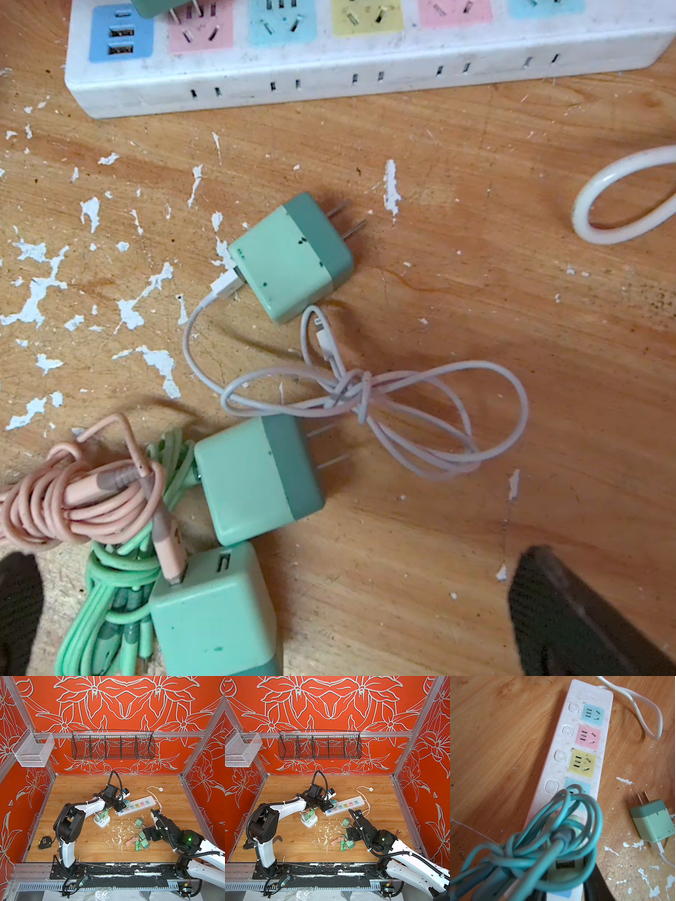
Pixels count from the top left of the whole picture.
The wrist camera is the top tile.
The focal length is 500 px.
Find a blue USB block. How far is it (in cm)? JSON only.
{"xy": [121, 31], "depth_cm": 26.3}
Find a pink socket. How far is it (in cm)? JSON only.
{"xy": [214, 33], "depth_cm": 25.5}
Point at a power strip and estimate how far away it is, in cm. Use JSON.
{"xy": [583, 52], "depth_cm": 24.0}
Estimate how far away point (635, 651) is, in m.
0.07
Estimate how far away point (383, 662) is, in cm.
20.4
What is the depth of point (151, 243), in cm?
26.3
